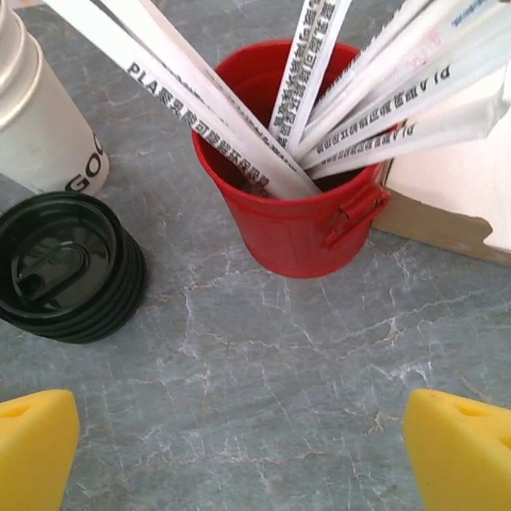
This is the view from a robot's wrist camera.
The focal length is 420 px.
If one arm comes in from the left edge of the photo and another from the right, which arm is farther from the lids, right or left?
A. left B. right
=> B. right
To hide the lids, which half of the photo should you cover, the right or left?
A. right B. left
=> B. left
